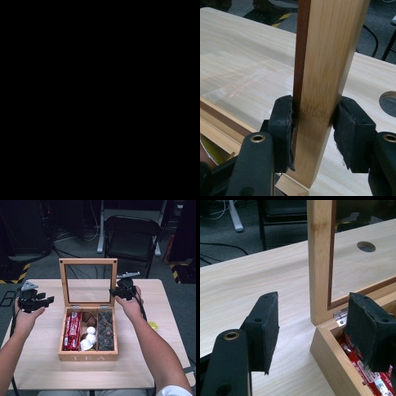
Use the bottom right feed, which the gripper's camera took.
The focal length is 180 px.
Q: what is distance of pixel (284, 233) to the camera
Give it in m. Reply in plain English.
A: From where the picture was taken, pixel (284, 233) is about 1.612 metres away.
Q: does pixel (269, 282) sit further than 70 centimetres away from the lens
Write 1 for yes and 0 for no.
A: 0
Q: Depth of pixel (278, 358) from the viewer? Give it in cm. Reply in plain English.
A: Along the camera's viewing axis, pixel (278, 358) is 26.8 centimetres out.
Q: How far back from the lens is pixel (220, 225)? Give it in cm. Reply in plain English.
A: The depth of pixel (220, 225) is 162.9 centimetres.
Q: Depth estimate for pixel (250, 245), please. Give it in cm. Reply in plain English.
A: The camera sees pixel (250, 245) at a depth of 147.4 centimetres.
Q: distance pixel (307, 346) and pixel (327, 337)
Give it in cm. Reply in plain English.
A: distance from pixel (307, 346) to pixel (327, 337) is roughly 7.9 centimetres
